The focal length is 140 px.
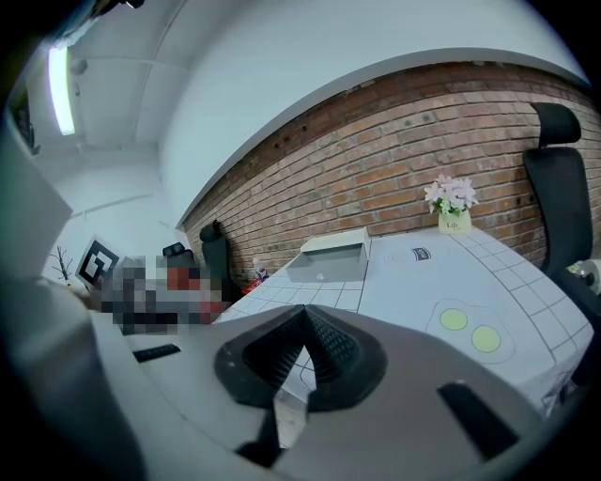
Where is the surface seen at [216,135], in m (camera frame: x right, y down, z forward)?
(-0.590, -0.707, 0.769)

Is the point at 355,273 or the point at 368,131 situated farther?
the point at 368,131

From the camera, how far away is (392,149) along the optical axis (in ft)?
1.55

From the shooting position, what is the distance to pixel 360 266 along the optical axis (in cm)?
33.7

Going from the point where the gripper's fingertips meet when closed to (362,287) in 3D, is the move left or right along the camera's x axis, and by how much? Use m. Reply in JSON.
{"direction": "right", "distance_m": 0.158}

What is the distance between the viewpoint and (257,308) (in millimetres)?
383

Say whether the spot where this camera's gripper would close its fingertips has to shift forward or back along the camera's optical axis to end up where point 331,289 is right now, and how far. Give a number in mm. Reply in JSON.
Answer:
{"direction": "forward", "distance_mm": 254}

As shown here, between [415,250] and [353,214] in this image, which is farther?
[353,214]

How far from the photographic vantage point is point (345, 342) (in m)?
0.06

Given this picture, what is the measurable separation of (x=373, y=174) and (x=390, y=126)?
22.3 cm

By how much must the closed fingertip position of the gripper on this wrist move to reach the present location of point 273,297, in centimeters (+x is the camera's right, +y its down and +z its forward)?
(-7.9, 13.0, 30.6)

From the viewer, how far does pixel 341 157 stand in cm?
59.1

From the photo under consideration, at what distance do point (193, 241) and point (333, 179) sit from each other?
234.0 centimetres

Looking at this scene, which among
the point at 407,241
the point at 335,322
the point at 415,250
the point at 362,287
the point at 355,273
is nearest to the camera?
the point at 335,322

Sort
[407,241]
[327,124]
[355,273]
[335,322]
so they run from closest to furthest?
[335,322] → [355,273] → [407,241] → [327,124]

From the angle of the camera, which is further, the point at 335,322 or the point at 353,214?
the point at 353,214

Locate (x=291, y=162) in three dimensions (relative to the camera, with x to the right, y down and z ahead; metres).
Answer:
(-0.056, -0.417, 0.725)

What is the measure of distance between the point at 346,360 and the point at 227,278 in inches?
53.35

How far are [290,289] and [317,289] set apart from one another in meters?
0.09

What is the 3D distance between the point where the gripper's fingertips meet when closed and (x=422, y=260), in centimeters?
39.8

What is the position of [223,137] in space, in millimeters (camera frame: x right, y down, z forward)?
(-503, -648, 737)

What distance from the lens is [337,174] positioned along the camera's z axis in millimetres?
626

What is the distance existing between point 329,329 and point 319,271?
13.07 inches

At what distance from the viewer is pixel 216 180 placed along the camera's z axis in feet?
3.41

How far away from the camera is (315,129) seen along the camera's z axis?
0.60 meters

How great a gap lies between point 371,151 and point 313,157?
28.1 cm

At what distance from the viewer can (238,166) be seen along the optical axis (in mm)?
946
